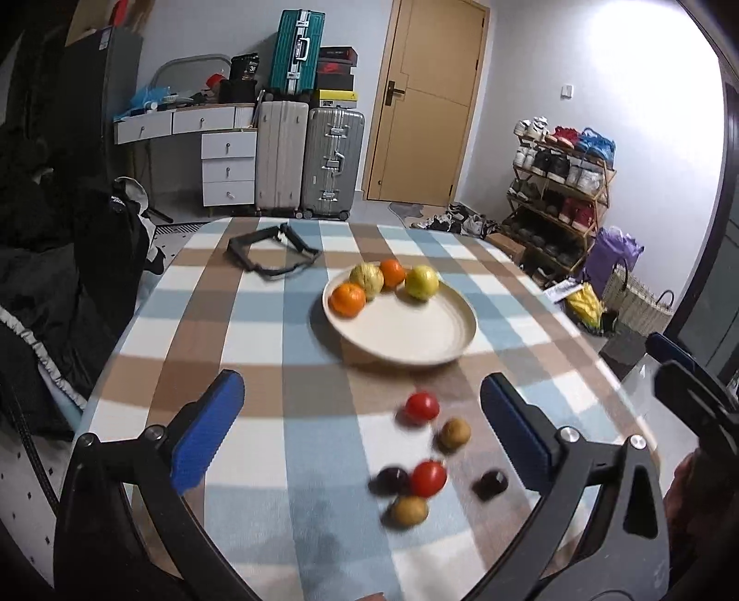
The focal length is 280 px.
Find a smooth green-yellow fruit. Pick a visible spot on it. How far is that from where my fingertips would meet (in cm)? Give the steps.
Where the fingertips would meet: pixel (362, 364), depth ~ 13.1 cm
Smooth green-yellow fruit: pixel (421, 280), depth ~ 38.8 cm
Forward = object depth - fingertip depth = 38.8 - 13.1 = 25.7 cm
Right of the fingertips ~ 8.2 cm
Down from the fingertips ~ -4.7 cm
Total distance = sqrt(forward**2 + right**2 + down**2) = sqrt(25.7**2 + 8.2**2 + (-4.7)**2) = 27.4 cm
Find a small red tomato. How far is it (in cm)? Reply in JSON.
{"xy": [429, 474], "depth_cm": 17.8}
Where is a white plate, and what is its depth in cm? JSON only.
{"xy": [398, 328], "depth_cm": 35.5}
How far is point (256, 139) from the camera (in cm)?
148.0
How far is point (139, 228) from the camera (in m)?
0.616
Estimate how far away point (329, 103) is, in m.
1.561
